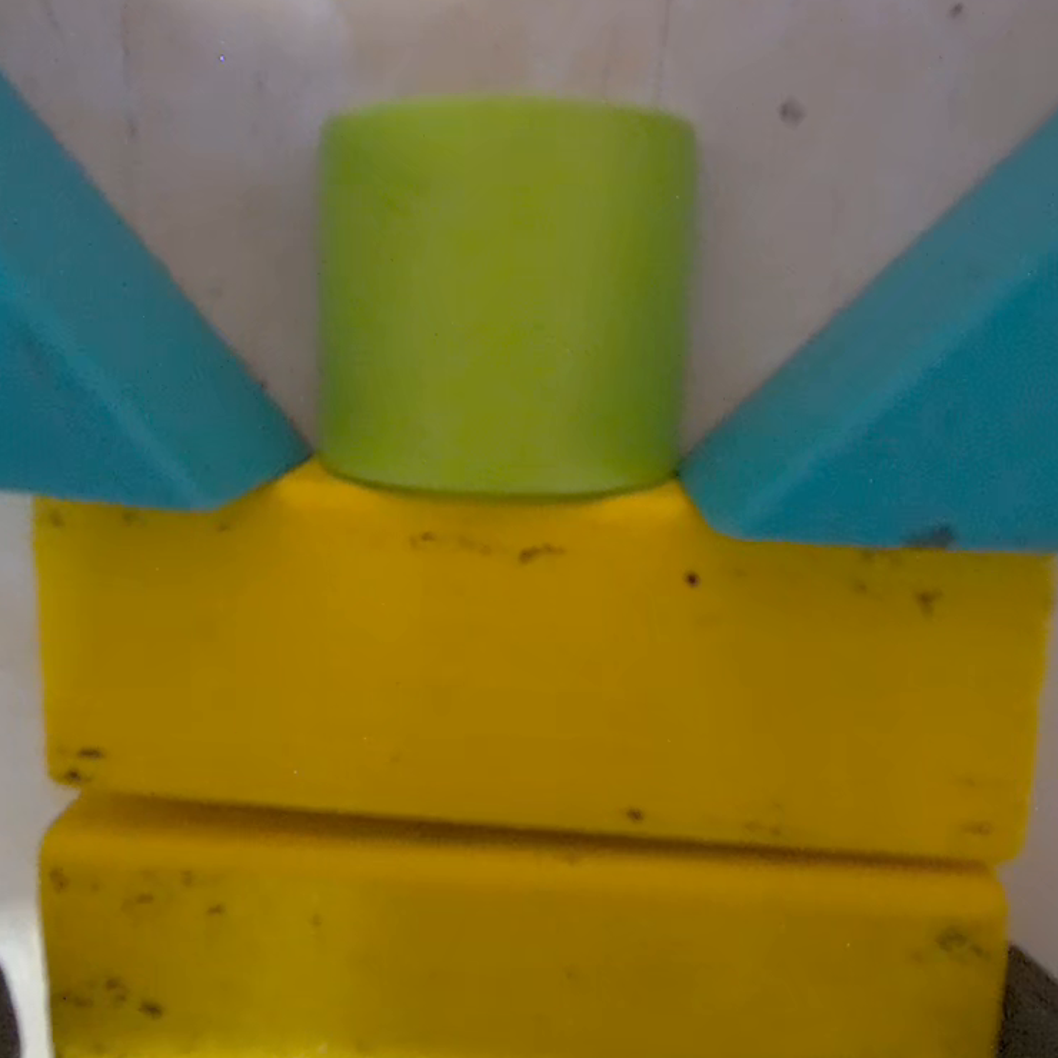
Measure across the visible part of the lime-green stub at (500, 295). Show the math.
Actual size ≈ 3.3 cm
Opposite edges: (319, 291), (688, 301)
Size in the image = √((688 - 319)² + (301 - 291)²) = 369 px
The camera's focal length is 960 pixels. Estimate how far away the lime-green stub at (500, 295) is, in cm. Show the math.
Depth = focal length · actual size / size in the image = 960 · 3.3 / 369 = 8.6 cm
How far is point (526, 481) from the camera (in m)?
0.083
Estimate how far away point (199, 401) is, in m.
0.084
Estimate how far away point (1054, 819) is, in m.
0.099
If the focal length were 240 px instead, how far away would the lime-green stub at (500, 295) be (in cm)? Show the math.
Depth = focal length · actual size / size in the image = 240 · 3.3 / 369 = 2.1 cm
